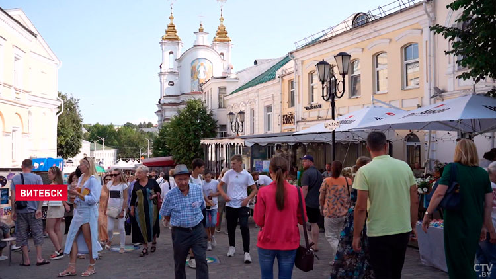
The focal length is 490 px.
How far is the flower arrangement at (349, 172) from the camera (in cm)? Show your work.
Opposite edges: (342, 172), (355, 172)
True size ≈ 27.6 cm
Size in pixels = 355 - 342 = 13 px
Depth = focal length * true size / size in pixels = 490 * 27.6 / 13 = 1040.3 cm
